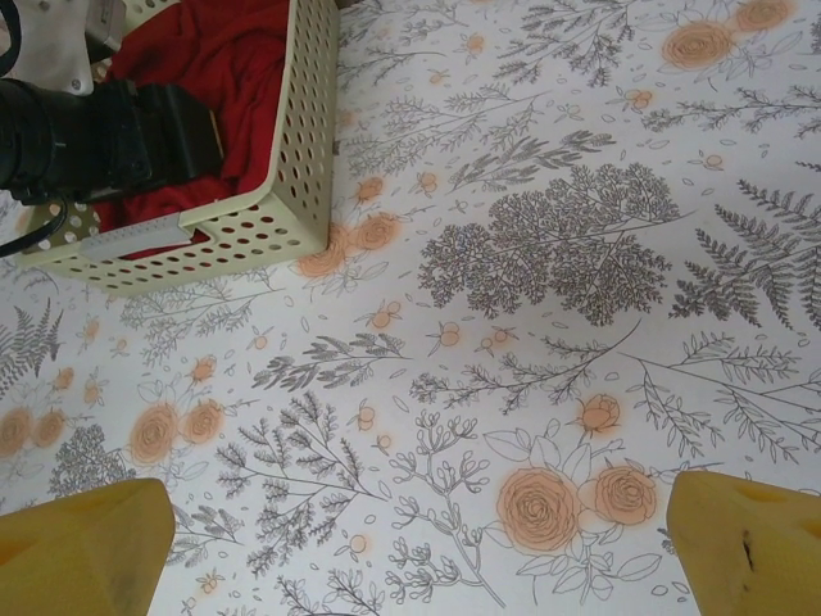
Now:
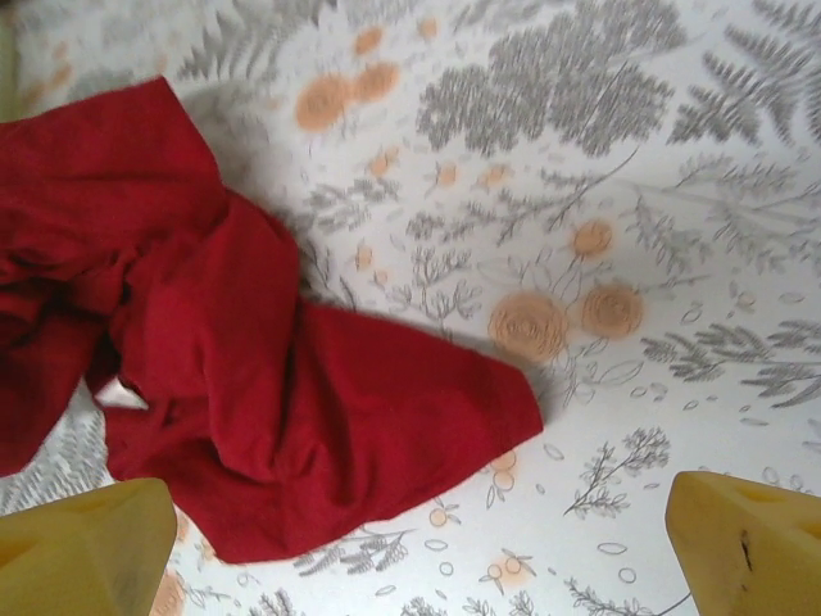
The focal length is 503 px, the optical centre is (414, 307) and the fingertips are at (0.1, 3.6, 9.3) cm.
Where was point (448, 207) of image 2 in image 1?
[452, 369]
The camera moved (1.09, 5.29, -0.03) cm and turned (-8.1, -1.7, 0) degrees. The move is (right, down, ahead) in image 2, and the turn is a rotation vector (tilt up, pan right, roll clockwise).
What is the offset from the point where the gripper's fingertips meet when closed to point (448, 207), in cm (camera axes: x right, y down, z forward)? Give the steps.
Same point in image 1: (452, 369)
Lens distortion: small
Corrected for the turn = (452, 369) rotated by (8.1, 1.7, 0) degrees = (467, 298)
Parallax in y = 298 - 207 = 91 px
Pixels from centre = 298 - 307 = -9 px
Depth = (focal length × move down - pixels from centre × move ahead) / parallax = (503 × 5.29 - (-9) × (-0.03)) / 91 = (2660.87 - 0.27) / 91 = 2660.6 / 91 = 29.2 cm
Right of the camera = (x - centre x) × depth / focal length = (448 - 414) × 29.2 / 503 = 2.0 cm
Down from the camera = (y - centre y) × depth / focal length = (207 - 307) × 29.2 / 503 = -5.8 cm
From the fingertips = (right, down, depth) - fingertips = (2.0, -5.8, 29.2) - (0.1, 3.6, 9.3) = (1.9, -9.4, 19.9) cm
Between the fingers? no
